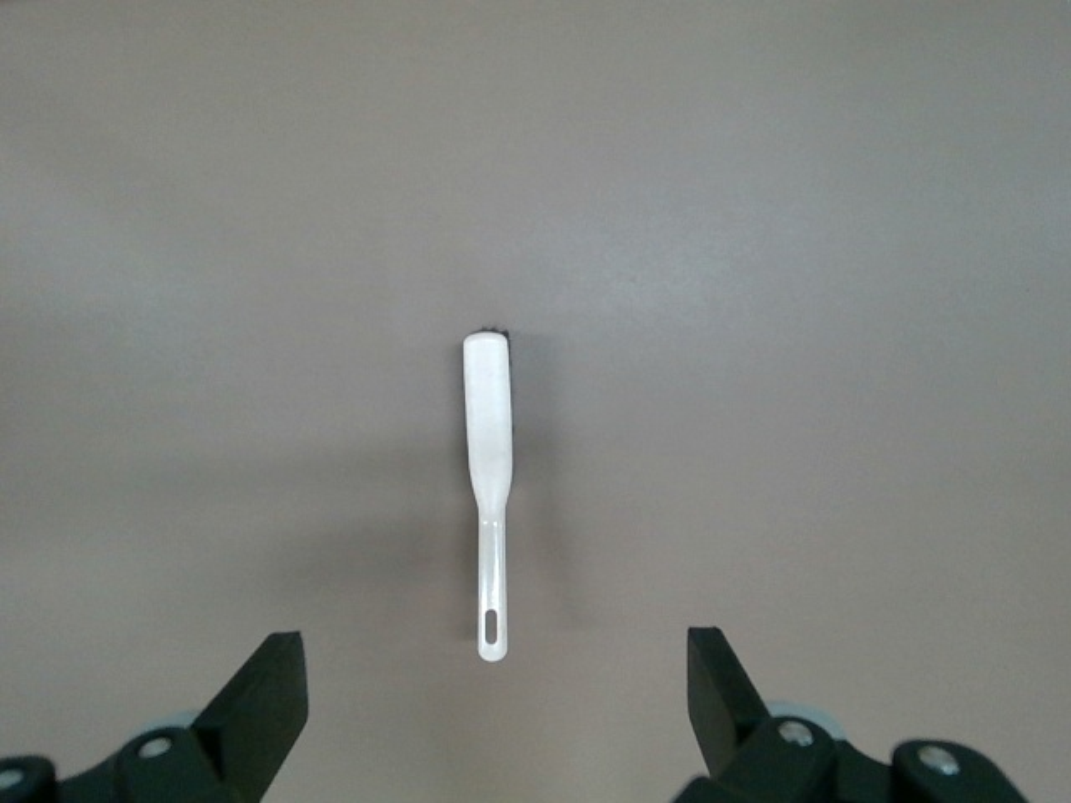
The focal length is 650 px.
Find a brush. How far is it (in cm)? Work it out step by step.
Pixel: (486, 454)
Edges: (485, 331), (498, 659)
Span in the image = √((498 - 485)² + (659 - 331)²) = 328 px
Actual span ≈ 28.3 cm
Depth = focal length · actual span / span in the image = 650 · 28.3 / 328 = 56.1 cm
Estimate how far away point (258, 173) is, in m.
0.587
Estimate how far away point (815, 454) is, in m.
0.599
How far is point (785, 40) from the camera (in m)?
0.560
